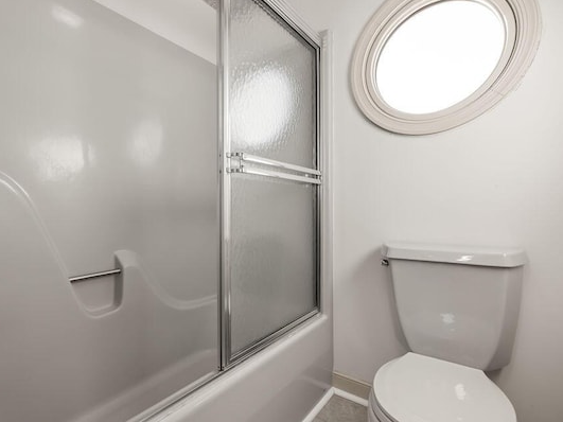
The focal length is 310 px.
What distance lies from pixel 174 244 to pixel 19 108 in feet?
2.94

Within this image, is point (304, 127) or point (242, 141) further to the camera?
point (304, 127)

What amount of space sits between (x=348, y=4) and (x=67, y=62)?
1355mm

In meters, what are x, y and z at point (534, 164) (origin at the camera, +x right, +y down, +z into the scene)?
(0.95, -0.17, 1.25)

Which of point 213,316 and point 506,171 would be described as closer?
point 506,171

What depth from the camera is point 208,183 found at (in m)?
1.89

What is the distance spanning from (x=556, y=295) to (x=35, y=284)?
192 centimetres

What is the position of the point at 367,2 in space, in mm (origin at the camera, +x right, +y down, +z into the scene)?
(413, -1014, 1575)

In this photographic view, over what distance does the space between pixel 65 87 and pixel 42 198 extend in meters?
0.48

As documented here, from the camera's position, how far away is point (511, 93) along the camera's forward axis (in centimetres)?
128

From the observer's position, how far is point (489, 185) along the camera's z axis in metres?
1.32

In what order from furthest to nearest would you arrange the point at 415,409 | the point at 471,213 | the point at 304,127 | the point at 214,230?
the point at 214,230
the point at 304,127
the point at 471,213
the point at 415,409

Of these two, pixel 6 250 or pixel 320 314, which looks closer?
pixel 6 250

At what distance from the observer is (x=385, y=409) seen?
911 mm

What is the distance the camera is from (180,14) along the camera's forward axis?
5.72 ft

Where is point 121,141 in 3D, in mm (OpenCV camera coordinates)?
(-777, -336, 1477)

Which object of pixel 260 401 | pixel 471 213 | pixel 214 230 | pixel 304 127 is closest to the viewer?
pixel 260 401

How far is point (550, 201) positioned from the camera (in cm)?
122

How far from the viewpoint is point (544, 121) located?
1233 mm

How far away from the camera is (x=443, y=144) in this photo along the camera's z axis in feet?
4.63

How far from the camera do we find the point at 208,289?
1.87m

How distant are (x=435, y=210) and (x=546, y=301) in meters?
0.50

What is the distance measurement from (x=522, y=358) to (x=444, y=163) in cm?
82
